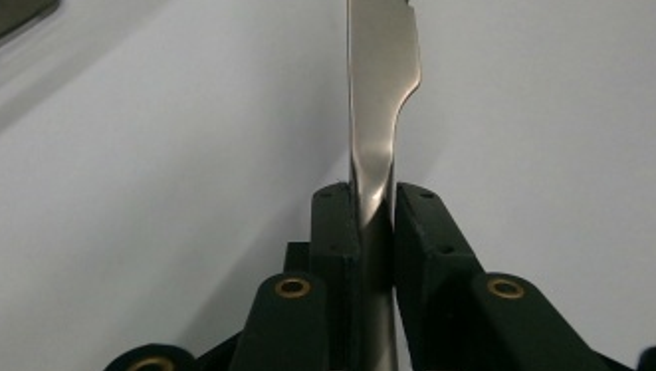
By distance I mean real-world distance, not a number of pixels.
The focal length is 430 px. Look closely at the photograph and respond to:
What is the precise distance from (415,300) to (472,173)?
8.9 cm

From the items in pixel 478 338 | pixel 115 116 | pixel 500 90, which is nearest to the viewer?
pixel 478 338

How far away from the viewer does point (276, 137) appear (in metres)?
0.155

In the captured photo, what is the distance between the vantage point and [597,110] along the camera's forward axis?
17.8cm

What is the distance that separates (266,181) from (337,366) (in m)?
0.080

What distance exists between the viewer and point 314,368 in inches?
2.11

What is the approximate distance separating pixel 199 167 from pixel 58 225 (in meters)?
0.045

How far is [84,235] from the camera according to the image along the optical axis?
13.1cm

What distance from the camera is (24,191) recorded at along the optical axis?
13.6cm

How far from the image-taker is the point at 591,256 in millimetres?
146

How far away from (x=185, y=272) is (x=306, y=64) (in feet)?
0.303

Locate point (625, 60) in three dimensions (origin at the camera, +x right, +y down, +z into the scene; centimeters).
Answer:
(13.6, -5.7, 19.4)

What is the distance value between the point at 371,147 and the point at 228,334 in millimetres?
67

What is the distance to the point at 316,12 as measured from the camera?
0.612 ft

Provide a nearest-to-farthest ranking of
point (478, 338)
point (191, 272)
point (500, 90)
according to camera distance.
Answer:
point (478, 338), point (191, 272), point (500, 90)

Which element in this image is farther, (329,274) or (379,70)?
(379,70)

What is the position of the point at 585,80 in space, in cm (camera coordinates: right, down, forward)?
(11.2, -4.6, 18.5)

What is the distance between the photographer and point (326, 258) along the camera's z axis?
7.7cm

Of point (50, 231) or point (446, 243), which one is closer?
point (446, 243)

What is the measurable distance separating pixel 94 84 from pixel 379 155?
115 millimetres

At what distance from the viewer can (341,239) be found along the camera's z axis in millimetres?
83

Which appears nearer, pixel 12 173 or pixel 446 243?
pixel 446 243

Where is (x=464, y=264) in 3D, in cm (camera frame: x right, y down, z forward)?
(2.4, 1.4, 7.5)
